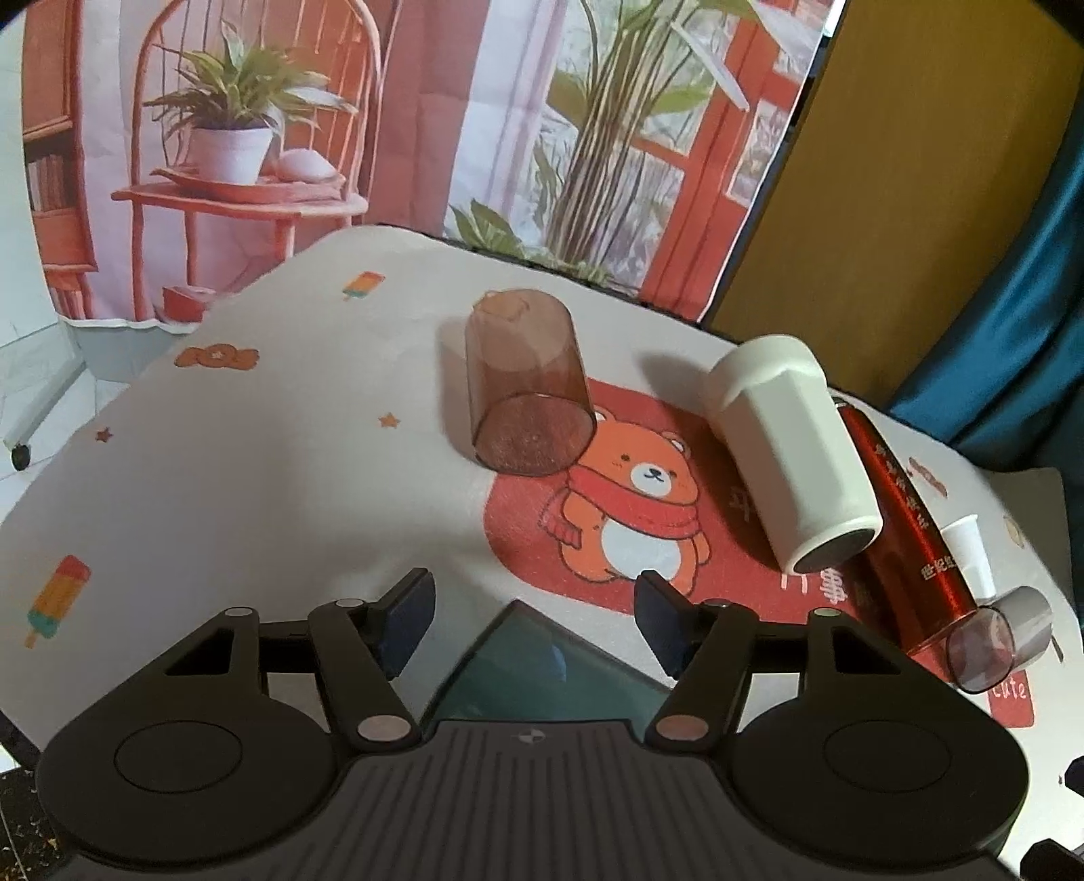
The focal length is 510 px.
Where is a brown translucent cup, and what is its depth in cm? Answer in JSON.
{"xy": [532, 414], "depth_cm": 24.9}
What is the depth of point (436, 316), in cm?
36.8
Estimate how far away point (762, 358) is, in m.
0.29
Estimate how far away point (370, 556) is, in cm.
22.4
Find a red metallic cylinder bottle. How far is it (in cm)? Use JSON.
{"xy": [923, 594], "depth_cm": 23.2}
